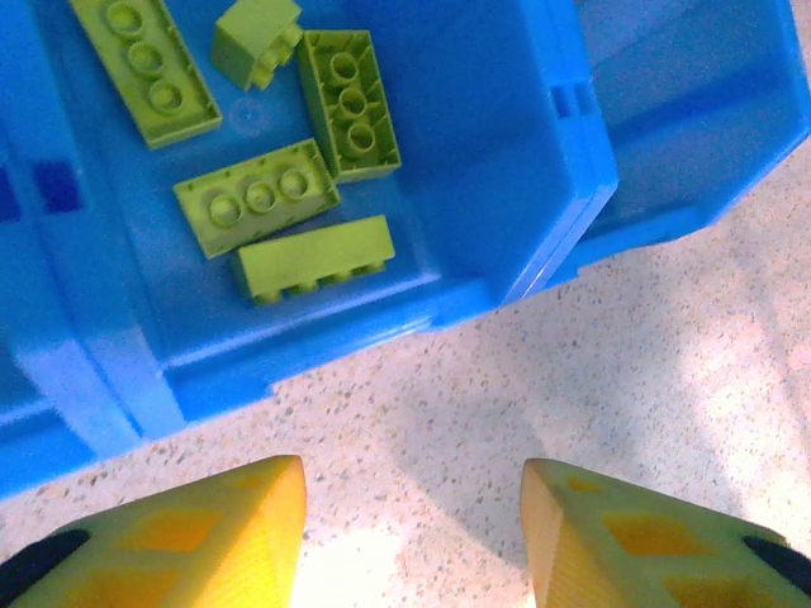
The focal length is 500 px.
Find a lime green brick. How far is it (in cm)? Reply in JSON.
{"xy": [241, 203], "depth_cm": 20.6}
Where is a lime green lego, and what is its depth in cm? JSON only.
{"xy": [133, 34], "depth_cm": 19.0}
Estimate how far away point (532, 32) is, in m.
0.154
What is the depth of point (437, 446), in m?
0.260
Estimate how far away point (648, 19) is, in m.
0.257
